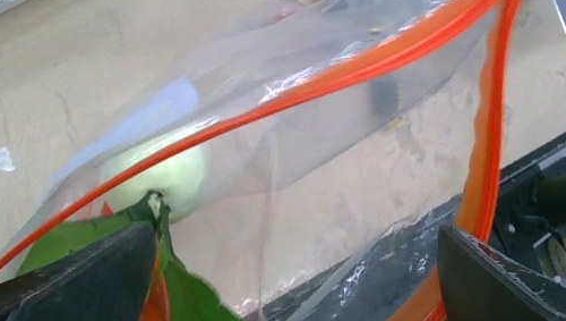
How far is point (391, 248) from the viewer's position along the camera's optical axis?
48.9 centimetres

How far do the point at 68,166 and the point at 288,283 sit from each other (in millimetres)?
203

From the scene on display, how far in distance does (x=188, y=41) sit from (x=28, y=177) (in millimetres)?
169

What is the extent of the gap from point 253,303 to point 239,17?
25.8 centimetres

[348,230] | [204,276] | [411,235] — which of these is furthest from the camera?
[411,235]

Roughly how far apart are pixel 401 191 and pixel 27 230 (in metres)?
0.344

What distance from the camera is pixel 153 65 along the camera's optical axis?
16.28 inches

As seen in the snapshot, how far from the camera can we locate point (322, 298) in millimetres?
445

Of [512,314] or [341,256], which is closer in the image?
[512,314]

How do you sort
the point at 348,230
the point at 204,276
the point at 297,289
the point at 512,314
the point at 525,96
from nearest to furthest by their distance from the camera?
the point at 512,314 → the point at 204,276 → the point at 297,289 → the point at 348,230 → the point at 525,96

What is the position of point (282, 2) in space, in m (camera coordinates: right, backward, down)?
(0.000, -0.486, -0.157)

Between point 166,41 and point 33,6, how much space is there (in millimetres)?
101

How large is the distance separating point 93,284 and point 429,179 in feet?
1.546

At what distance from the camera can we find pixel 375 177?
0.500 metres

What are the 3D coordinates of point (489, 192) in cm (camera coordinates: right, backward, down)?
(5.9, -13.6, 0.9)

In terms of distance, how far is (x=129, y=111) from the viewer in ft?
1.291

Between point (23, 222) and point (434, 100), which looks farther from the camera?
point (434, 100)

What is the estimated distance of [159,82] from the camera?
40.8 cm

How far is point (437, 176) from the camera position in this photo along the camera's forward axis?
540 mm

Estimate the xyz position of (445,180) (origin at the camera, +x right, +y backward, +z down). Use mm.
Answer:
(185, -545, 23)

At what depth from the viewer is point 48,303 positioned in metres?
0.092

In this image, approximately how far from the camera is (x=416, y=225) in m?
0.512

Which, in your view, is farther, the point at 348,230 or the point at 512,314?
the point at 348,230
